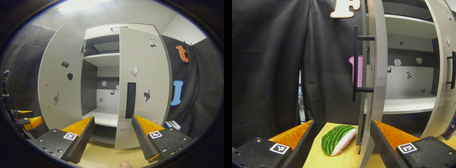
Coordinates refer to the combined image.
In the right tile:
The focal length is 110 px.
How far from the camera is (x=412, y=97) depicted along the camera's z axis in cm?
53.5

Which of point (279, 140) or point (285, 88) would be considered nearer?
point (279, 140)

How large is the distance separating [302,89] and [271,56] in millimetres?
415

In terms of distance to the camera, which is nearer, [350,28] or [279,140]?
[279,140]

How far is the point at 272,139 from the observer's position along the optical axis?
0.260ft

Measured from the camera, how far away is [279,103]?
61.7 cm

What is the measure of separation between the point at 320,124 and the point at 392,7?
46.71 inches

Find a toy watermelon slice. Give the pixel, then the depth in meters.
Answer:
(337, 139), 0.509 meters

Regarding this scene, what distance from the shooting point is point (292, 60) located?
2.231 feet

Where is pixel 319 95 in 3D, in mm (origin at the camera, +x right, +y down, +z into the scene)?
(-201, 103, 863)

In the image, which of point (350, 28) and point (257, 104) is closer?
point (257, 104)

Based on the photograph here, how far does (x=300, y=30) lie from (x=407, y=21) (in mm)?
720

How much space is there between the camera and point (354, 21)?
0.658 m

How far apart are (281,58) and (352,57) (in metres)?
0.475

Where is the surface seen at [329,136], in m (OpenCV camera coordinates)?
(-0.075, 0.328, 0.535)

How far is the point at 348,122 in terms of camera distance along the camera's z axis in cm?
86.6

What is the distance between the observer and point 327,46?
75.7 cm

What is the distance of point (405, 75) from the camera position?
61.7cm
